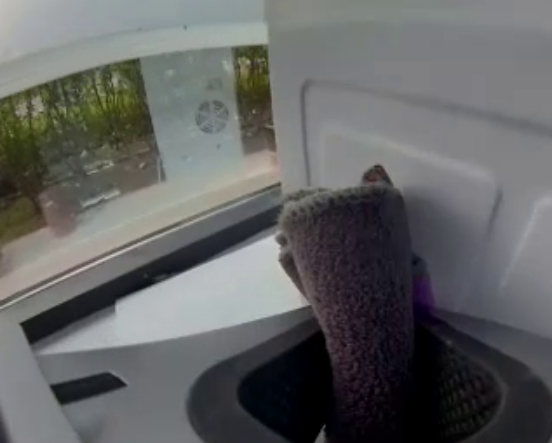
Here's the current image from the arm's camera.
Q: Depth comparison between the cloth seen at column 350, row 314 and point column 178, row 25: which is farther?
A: point column 178, row 25
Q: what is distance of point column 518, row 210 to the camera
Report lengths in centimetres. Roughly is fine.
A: 5 cm
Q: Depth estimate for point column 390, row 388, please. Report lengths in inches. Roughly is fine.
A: 3 in
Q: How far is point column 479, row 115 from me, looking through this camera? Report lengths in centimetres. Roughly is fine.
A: 5 cm
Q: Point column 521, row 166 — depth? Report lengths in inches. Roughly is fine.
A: 2 in
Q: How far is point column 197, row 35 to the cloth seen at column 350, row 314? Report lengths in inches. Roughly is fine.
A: 21 in
